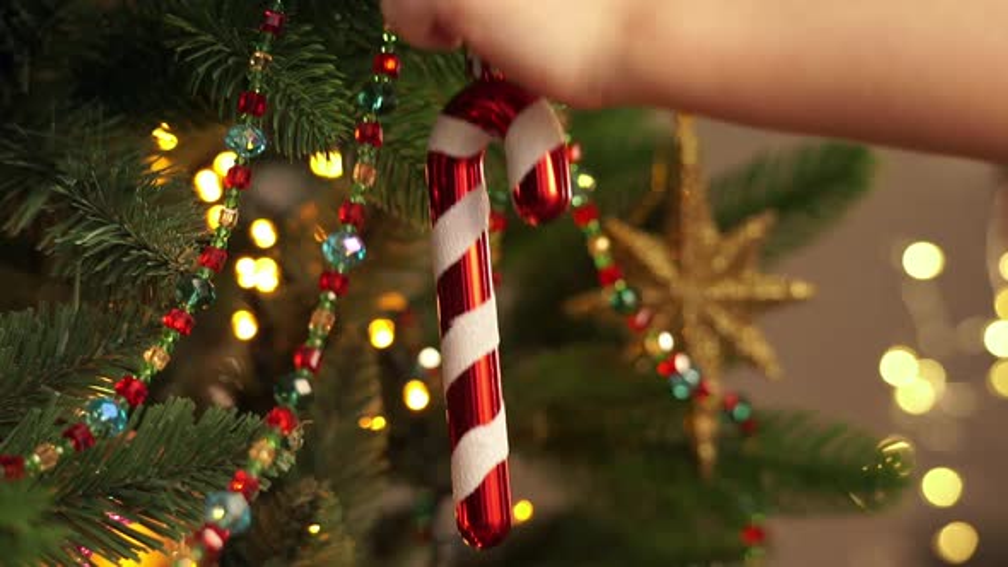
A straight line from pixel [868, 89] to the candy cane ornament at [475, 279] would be 122 millimetres long.
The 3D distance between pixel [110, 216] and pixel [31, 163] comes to 34 millimetres.
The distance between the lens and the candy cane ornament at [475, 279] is 488 millimetres.
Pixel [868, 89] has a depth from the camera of 446 millimetres.
